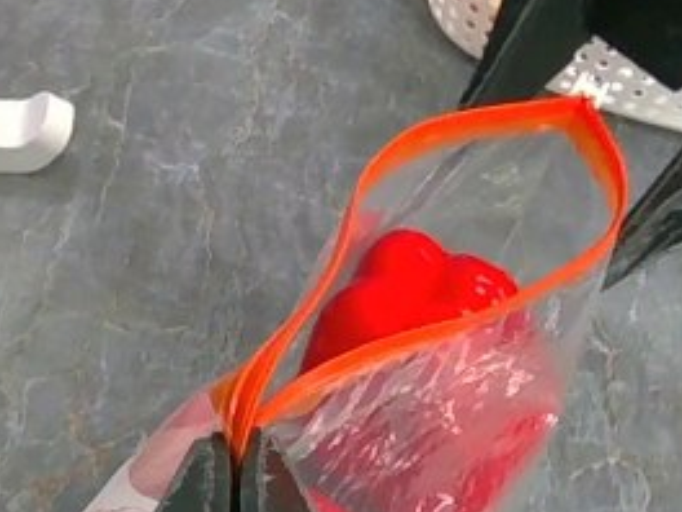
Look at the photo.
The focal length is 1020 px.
Query: 0.3 meters — is the spot at pixel 631,490 closer than that to the camera? (yes/no)
Result: No
Query: distance from the spot at pixel 140,104 to the spot at pixel 631,490? Reply in plain English.
Result: 0.290 meters or so.
Query: Would you say the spot at pixel 616,384 sits under 0.23 meters away from the camera? (yes/no)
Result: No
Query: How far from the camera would you say the spot at pixel 282,60 is? Reply in plain English.
Result: Depth: 0.533 meters.
Query: Checking: how far is the spot at pixel 140,104 from my camera right now? Reply in plain English.
Result: Maybe 0.503 meters.
